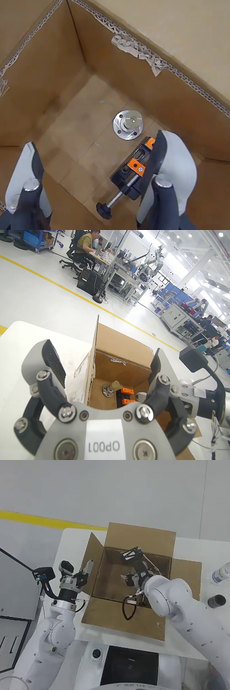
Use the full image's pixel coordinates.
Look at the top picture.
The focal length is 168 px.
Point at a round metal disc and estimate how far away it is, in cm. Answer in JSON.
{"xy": [128, 125], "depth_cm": 31.4}
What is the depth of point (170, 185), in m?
0.08
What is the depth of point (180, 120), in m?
0.25
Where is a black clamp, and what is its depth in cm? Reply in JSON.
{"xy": [130, 172], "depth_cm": 29.2}
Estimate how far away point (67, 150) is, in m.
0.33
